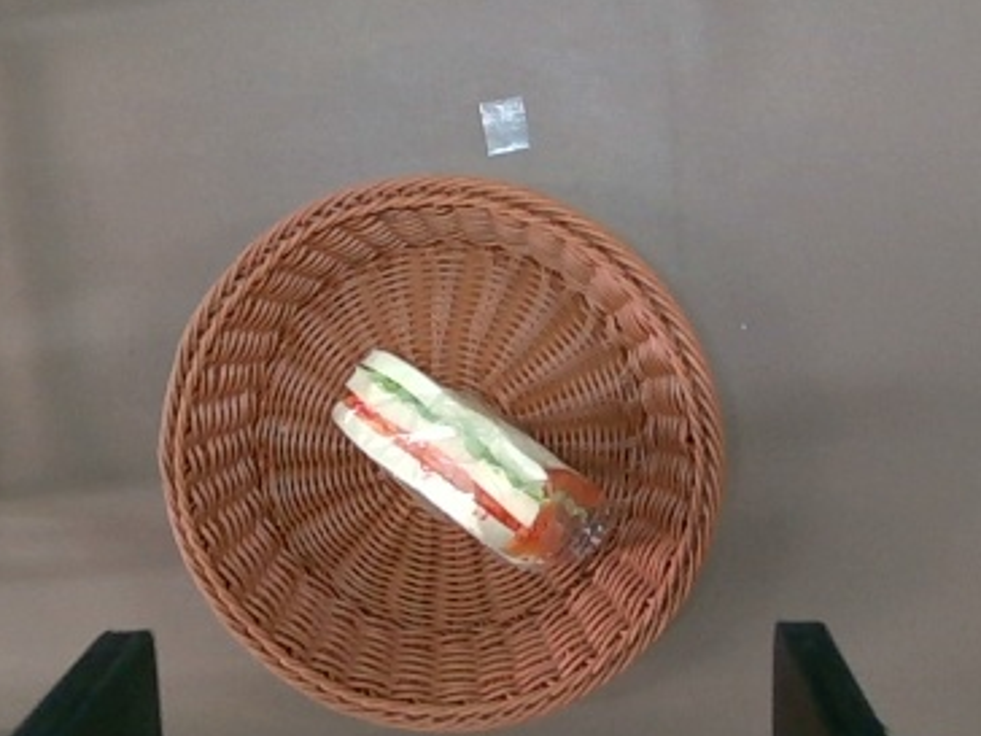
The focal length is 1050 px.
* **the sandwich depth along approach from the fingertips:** 324 millimeters
